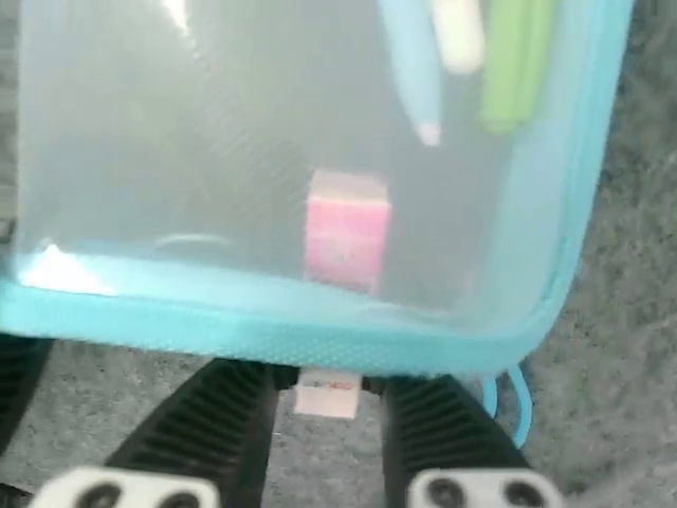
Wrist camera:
**Question:** How far back from the lens is the surface at 543,19?
**Answer:** Approximately 0.153m

**Question:** How far back from the lens is the surface at 148,392?
**Answer:** Approximately 0.220m

**Question:** How far back from the lens is the surface at 398,34?
**Answer:** Approximately 0.151m

**Question:** How far back from the lens is the surface at 88,73?
**Answer:** Approximately 0.155m

**Question:** How far back from the lens is the surface at 540,51?
**Answer:** Approximately 0.152m

**Question:** How far back from the lens is the surface at 138,32?
**Answer:** Approximately 0.148m

**Question:** Using depth, how far is the surface at 540,51 from the surface at 602,316?
**Answer:** Approximately 0.112m

